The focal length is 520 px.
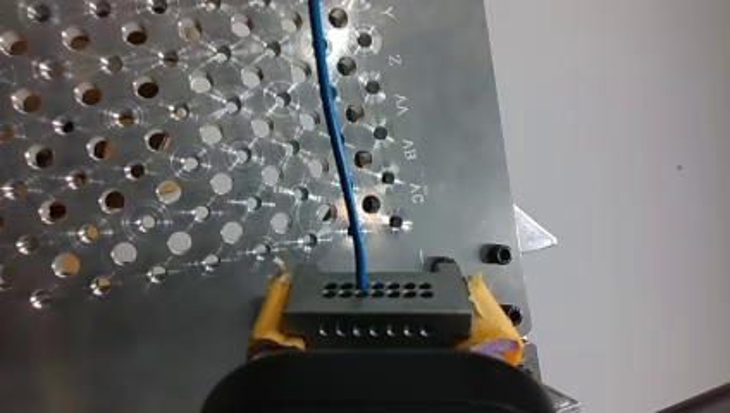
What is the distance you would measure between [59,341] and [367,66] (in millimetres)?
161

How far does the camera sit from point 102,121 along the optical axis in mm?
192

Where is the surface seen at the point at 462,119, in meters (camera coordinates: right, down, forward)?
(0.044, -0.047, 0.239)

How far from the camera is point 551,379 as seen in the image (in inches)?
12.26

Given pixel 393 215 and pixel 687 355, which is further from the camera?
pixel 687 355

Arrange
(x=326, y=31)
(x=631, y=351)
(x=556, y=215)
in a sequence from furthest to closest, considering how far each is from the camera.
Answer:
(x=631, y=351), (x=556, y=215), (x=326, y=31)

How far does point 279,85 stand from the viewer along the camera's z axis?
0.695 ft

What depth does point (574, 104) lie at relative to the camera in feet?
1.014

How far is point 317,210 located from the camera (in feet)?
0.718

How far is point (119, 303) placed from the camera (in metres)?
0.196

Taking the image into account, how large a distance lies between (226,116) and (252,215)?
0.041m

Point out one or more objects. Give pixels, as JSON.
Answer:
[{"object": "thin blue cable", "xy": [340, 147]}]

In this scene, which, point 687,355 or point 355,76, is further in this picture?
point 687,355

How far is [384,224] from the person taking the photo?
0.751 ft

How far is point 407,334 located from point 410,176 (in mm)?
132

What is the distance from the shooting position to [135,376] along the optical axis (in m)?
0.198

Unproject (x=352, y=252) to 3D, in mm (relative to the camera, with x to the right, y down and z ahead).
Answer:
(-7, 13, 224)

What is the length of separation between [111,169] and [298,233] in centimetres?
7.4
